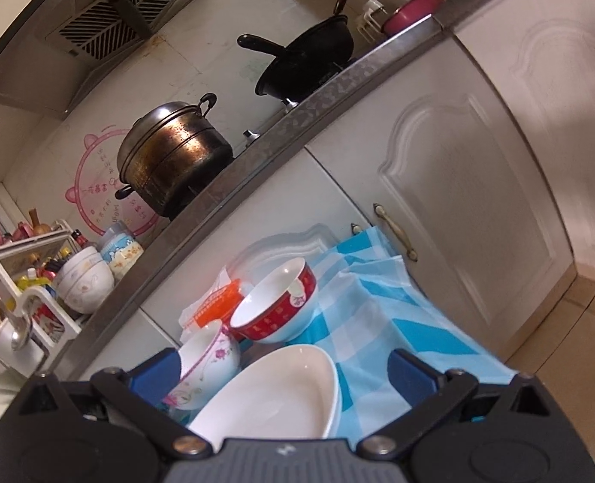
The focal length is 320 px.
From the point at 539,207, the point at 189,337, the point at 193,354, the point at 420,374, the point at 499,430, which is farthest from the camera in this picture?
the point at 539,207

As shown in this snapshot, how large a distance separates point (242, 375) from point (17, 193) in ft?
4.32

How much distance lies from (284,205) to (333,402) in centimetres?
39.6

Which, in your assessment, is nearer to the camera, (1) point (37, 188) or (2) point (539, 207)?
(2) point (539, 207)

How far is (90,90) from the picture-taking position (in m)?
0.91

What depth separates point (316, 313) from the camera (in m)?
0.36

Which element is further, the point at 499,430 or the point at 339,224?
the point at 339,224

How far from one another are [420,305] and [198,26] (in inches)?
45.03

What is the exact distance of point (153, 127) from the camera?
636mm

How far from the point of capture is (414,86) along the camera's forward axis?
51.5cm

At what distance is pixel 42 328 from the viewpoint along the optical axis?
20.51 inches

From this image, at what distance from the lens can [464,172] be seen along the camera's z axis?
0.55m

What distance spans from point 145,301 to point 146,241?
562 mm

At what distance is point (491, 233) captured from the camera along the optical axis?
576 mm

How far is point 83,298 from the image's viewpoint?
0.51 meters

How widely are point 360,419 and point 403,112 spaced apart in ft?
1.67

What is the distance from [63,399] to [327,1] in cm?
130.4

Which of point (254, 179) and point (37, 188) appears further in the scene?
point (37, 188)

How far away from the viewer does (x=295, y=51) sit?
0.61 metres

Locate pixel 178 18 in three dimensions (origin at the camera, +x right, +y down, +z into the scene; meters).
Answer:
(-0.418, -0.834, 0.904)

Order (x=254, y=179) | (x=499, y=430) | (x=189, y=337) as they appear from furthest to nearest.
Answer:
(x=254, y=179), (x=189, y=337), (x=499, y=430)

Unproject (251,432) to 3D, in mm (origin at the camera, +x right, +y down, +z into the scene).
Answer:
(-37, 157, 230)

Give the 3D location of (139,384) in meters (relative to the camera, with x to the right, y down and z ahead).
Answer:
(-0.052, 0.045, 0.088)
